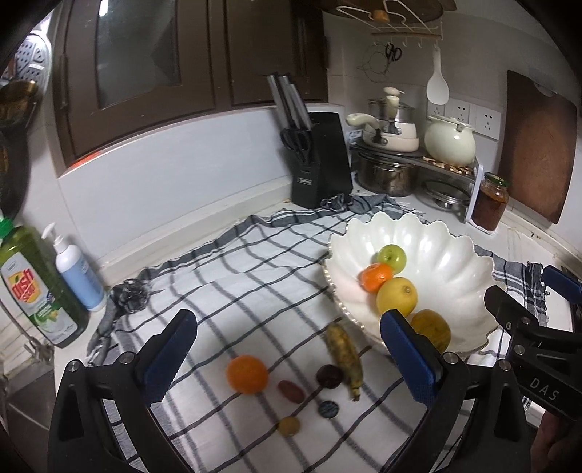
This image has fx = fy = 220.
Q: The reddish date @ 291,391 is further than the small yellow fruit @ 289,426 by how much?
A: 0.035 metres.
Q: The checked cloth @ 233,277 is further than the dark plum @ 329,376 by how much?
A: 0.157 metres.
Q: The spot at pixel 214,234 is further than the spotted banana @ 344,355 by how much?
A: 0.243 metres.
Q: The spot at pixel 399,119 is further than the spot at pixel 204,372 by how much?
A: 0.251 metres.
Q: The spot at pixel 320,399 is further than the spot at pixel 147,354 by how much?
A: 0.139 metres.
Q: The spot at pixel 397,213 is further than the spot at pixel 339,365 by how much?
A: 0.258 metres.
Q: What is the direct line distance between the spot at pixel 147,354 and the spotted banana @ 344,355?
A: 0.208 metres.
